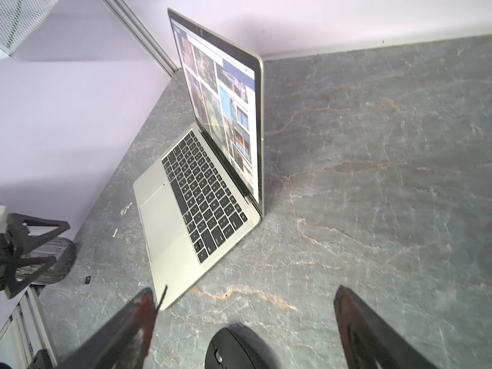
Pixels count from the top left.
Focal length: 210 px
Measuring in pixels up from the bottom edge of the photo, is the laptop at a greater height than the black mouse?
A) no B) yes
B
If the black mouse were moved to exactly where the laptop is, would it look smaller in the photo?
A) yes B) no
A
